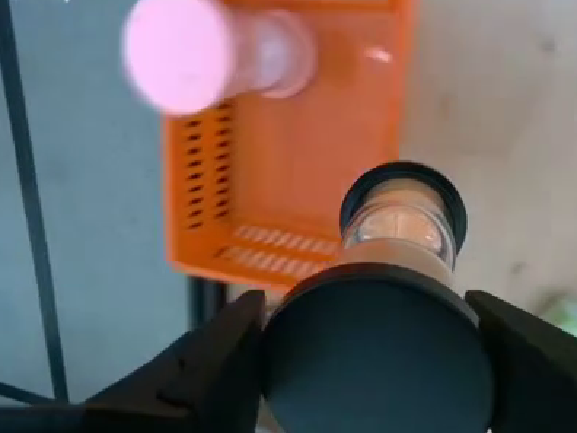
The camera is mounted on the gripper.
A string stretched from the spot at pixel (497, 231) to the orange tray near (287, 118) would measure 0.13 m.
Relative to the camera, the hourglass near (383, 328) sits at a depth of 0.08 m.
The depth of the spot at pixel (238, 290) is 0.31 m.
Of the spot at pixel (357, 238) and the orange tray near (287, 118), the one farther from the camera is the orange tray near (287, 118).
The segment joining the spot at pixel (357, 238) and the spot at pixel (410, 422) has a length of 0.04 m.
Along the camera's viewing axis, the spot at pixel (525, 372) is 0.08 m out.
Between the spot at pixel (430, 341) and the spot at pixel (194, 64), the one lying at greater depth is the spot at pixel (194, 64).
